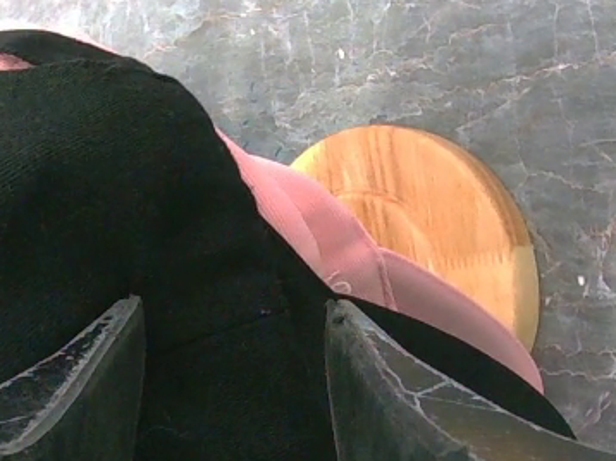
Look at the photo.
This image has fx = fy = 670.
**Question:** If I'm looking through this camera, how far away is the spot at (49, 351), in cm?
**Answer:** 11.8

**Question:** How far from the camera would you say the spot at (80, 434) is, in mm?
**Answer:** 82

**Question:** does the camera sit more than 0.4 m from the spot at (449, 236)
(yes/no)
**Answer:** No.

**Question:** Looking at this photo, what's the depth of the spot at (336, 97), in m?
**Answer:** 0.359

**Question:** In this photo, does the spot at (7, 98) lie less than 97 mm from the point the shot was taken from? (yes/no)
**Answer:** No.

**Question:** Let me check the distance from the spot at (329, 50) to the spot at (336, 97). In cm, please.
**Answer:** 2.6

